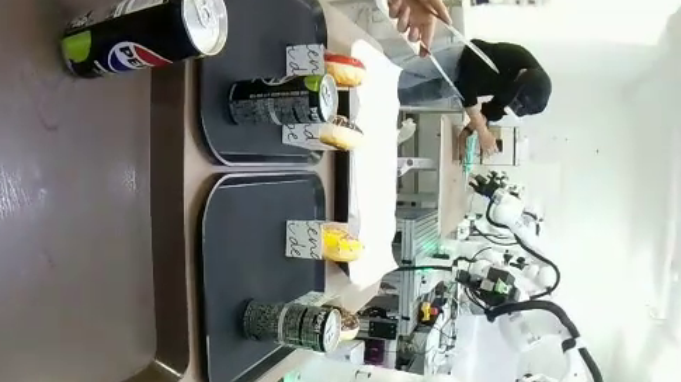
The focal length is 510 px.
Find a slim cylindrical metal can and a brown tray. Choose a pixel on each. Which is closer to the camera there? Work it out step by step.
Slim cylindrical metal can: at (296, 325), depth ≈ 57.0 cm
Brown tray: at (24, 183), depth ≈ 31.1 cm
Comparison: 31.1 < 57.0
Closer to the camera: brown tray
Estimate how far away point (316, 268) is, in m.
0.821
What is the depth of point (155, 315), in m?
0.459
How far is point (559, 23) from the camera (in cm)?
410.0
